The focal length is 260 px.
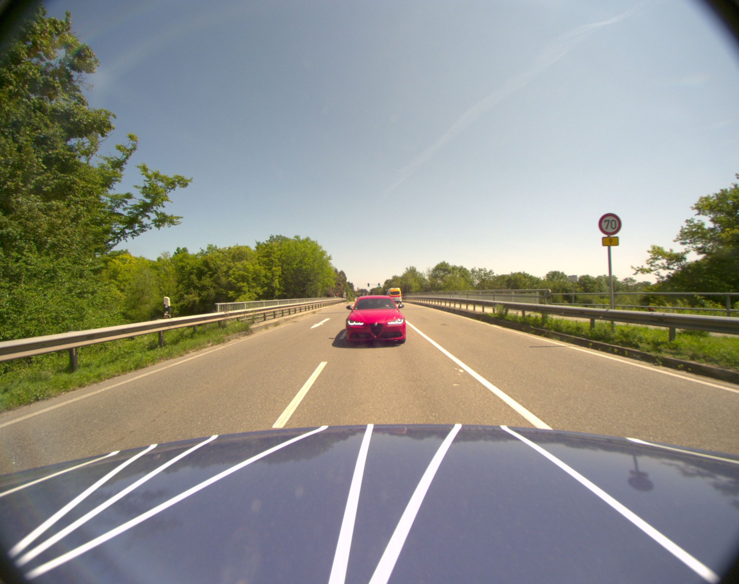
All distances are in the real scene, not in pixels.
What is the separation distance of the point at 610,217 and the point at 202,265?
179 ft

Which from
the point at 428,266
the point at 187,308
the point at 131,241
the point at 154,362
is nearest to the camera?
the point at 154,362

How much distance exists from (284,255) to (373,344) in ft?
151

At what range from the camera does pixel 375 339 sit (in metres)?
7.40

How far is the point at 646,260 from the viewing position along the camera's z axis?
1928 centimetres

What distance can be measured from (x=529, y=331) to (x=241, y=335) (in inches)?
420

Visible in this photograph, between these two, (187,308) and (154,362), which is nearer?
(154,362)

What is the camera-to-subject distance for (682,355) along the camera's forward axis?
5252mm

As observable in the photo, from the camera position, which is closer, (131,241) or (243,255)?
(131,241)

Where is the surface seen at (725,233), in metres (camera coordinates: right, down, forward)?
(22.84, -3.93, 16.71)

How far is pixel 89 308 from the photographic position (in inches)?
270

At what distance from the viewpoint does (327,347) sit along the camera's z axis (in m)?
8.13

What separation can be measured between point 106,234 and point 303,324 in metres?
11.0

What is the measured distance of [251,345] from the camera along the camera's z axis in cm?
894

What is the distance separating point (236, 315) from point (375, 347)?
19.3ft

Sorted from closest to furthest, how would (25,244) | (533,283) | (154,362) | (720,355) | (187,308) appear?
(720,355) → (154,362) → (25,244) → (187,308) → (533,283)

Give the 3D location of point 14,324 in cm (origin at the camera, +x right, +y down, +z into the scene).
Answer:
(-786, 65, 573)

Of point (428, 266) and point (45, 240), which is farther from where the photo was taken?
point (428, 266)

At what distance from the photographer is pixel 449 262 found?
206ft

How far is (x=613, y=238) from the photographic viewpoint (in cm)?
668

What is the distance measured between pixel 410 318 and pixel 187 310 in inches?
1774

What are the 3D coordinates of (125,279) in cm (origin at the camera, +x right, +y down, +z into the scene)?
(-4951, -308, 5243)

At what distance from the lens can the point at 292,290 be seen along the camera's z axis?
6534cm
